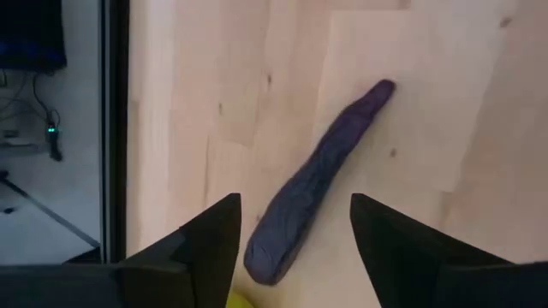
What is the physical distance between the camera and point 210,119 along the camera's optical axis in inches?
9.68

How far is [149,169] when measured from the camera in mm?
298

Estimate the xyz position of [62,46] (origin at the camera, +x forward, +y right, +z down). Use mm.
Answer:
(1957, -1524, -785)

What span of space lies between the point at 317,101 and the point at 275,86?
0.118 feet

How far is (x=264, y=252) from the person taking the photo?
192 mm

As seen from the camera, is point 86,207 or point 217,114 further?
point 86,207

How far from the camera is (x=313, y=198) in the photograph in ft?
0.584

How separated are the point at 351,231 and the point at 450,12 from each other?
0.144 m

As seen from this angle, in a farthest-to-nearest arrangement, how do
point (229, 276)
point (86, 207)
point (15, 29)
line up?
point (86, 207) > point (15, 29) > point (229, 276)

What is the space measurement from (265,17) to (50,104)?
2.653m

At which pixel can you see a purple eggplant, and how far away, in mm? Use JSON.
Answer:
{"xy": [317, 188], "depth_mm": 177}

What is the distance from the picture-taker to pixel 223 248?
65 millimetres

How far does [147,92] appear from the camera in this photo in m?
0.284

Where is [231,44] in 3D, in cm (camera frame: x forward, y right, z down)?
(22.4, -3.6, -9.1)

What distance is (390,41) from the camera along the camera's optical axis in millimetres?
166

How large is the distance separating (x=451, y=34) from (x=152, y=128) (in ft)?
0.870

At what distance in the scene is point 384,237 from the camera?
0.076m

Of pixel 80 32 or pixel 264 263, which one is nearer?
pixel 264 263
